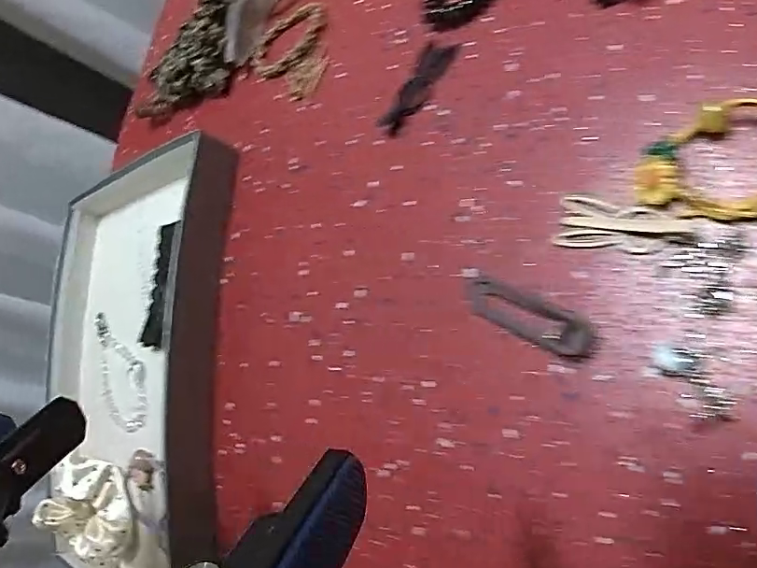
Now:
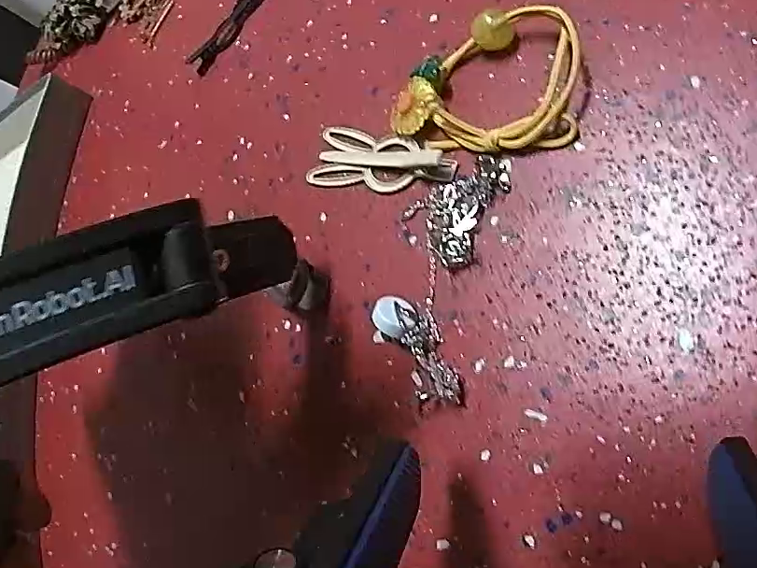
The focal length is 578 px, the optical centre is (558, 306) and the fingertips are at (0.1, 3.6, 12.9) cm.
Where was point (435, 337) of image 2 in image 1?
[705, 370]
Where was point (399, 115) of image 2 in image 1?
[644, 187]
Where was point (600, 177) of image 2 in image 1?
out of view
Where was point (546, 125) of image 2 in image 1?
out of view
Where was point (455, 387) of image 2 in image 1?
[725, 407]
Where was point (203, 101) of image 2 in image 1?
[402, 163]
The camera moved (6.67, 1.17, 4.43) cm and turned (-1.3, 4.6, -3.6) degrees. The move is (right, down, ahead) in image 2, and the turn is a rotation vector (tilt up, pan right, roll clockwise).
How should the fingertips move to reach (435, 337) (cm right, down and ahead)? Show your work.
In image 1: (705, 370)
Lens distortion: small
With the camera's turn undone = (705, 370) rotated by (1.3, -4.6, 3.6) degrees = (652, 363)
Disparity in x = 652 - 435 = 217 px
Pixels from centre = 652 - 558 = 94 px
Depth = (focal length * move right - pixels from centre * move ahead) / disparity = (578 * 6.67 - 94 * 4.43) / 217 = (3855.26 - 416.42) / 217 = 3438.84 / 217 = 15.8 cm
Right of the camera = (x - centre x) * depth / focal length = (435 - 558) * 15.8 / 578 = -3.4 cm
Down from the camera = (y - centre y) * depth / focal length = (337 - 306) * 15.8 / 578 = 0.8 cm
From the fingertips = (right, down, depth) - fingertips = (-3.4, 0.8, 15.8) - (0.1, 3.6, 12.9) = (-3.5, -2.8, 2.9) cm
Is that point where the fingertips would close? no
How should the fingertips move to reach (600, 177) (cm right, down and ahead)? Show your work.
In image 1: out of view, so can't triangulate
Depth: about 15.3 cm
Right of the camera = (x - centre x) * depth / focal length = (600 - 558) * 15.3 / 578 = 1.1 cm
Down from the camera = (y - centre y) * depth / focal length = (177 - 306) * 15.3 / 578 = -3.4 cm
From the fingertips = (right, down, depth) - fingertips = (1.1, -3.4, 15.3) - (0.1, 3.6, 12.9) = (1.0, -7.0, 2.4) cm
Is that point where the fingertips would close? no
